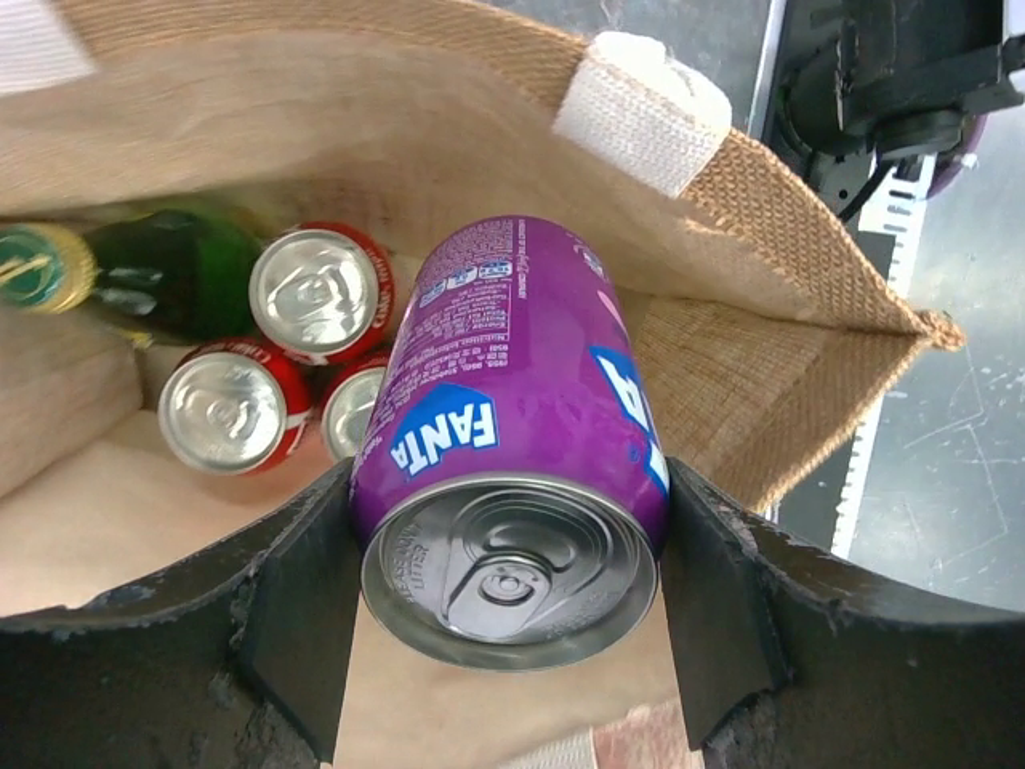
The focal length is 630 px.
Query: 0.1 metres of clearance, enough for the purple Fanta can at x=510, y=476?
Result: yes
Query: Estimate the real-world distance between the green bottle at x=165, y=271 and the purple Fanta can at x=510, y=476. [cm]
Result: 21.0 centimetres
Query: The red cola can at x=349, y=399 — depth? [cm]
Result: 27.5 centimetres
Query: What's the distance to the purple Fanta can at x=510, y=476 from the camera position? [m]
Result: 0.100 metres
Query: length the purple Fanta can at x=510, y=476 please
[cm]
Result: 11.0 centimetres
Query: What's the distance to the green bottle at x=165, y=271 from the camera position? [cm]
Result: 24.6 centimetres
